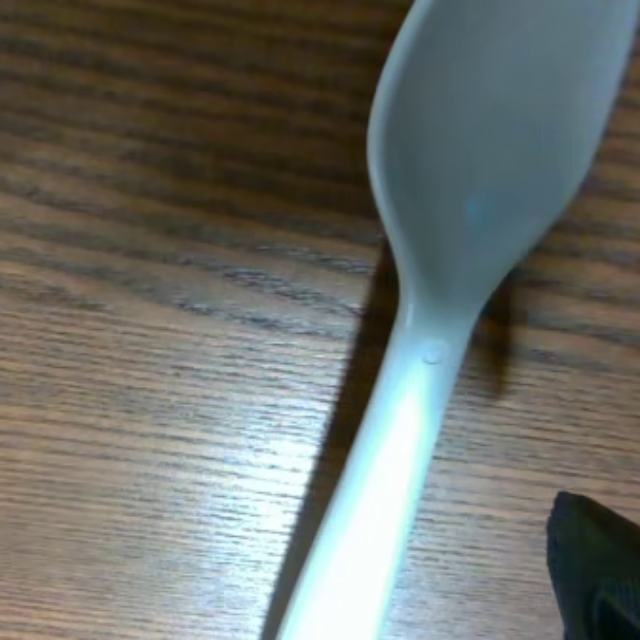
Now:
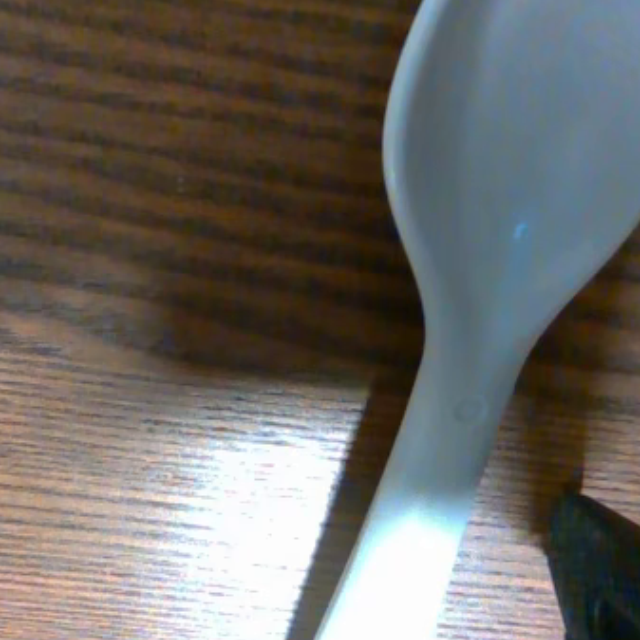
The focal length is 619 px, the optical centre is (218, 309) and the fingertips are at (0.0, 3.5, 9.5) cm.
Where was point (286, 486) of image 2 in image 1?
[286, 424]
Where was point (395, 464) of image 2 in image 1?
[374, 403]
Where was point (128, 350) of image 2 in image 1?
[160, 306]
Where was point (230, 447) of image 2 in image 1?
[241, 389]
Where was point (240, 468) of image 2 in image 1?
[249, 408]
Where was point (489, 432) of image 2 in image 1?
[451, 371]
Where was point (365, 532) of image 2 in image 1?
[349, 464]
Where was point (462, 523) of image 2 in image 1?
[429, 453]
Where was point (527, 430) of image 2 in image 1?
[486, 379]
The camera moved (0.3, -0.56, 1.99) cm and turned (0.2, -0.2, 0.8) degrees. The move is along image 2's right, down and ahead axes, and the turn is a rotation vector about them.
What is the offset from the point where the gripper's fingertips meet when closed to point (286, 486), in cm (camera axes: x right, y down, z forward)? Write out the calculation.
In image 1: (286, 424)
Lens distortion: small
Corrected for the turn = (286, 424) rotated by (-0.2, 0.2, -0.8) degrees = (290, 425)
Parallax in y = 425 − 486 = -61 px
Pixels from centre = 425 − 309 = 116 px
Depth = (focal length × move down − pixels from centre × move ahead) / parallax = (619 × (-0.56) − 116 × 1.99) / (-61) = (-346.64 − 230.84) / (-61) = -577.48 / (-61) = 9.5 cm
Right of the camera = (x − centre x) × depth / focal length = (286 − 218) × 9.5 / 619 = 1.0 cm
Down from the camera = (y − centre y) × depth / focal length = (486 − 309) × 9.5 / 619 = 2.7 cm
Offset = (right, down, depth) − fingertips = (1.0, 2.7, 9.5) − (0.0, 3.5, 9.5) = (1.0, -0.8, 0.0) cm
Is that point where the fingertips would close? yes
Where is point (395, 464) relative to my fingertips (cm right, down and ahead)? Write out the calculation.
In image 1: (374, 403)
Lens distortion: small
Corrected for the turn = (374, 403) rotated by (-0.2, 0.2, -0.8) degrees = (378, 403)
Parallax in y = 403 − 464 = -61 px
Pixels from centre = 403 − 309 = 94 px
Depth = (focal length × move down − pixels from centre × move ahead) / parallax = (619 × (-0.56) − 94 × 1.99) / (-61) = (-346.64 − 187.06) / (-61) = -533.7 / (-61) = 8.7 cm
Right of the camera = (x − centre x) × depth / focal length = (395 − 218) × 8.7 / 619 = 2.5 cm
Down from the camera = (y − centre y) × depth / focal length = (464 − 309) × 8.7 / 619 = 2.2 cm
Offset = (right, down, depth) − fingertips = (2.5, 2.2, 8.7) − (0.0, 3.5, 9.5) = (2.5, -1.3, -0.8) cm
Is that point where the fingertips would close? maybe
